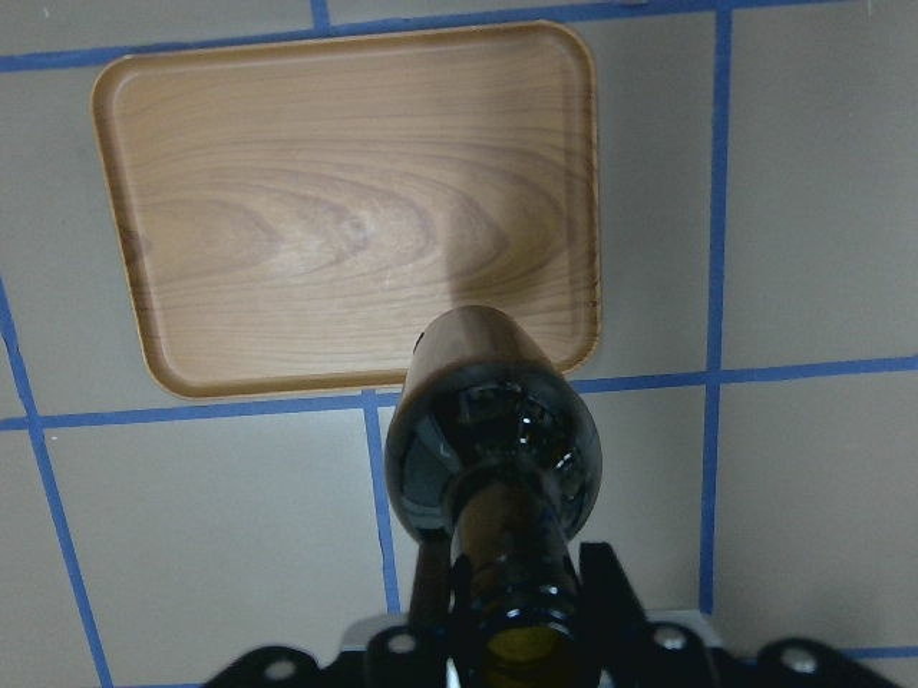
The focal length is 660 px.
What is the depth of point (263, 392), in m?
0.463
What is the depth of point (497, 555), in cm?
14.6
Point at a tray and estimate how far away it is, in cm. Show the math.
Position in the image: (320, 194)
Edge pixels: (118, 231), (595, 192)
Size in the image = √((595 - 118)² + (231 - 192)²) = 479 px
Real size ≈ 31.0 cm
Depth = focal length × real size / size in the image = 660 × 31.0 / 479 = 42.7 cm
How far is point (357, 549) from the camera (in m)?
0.500
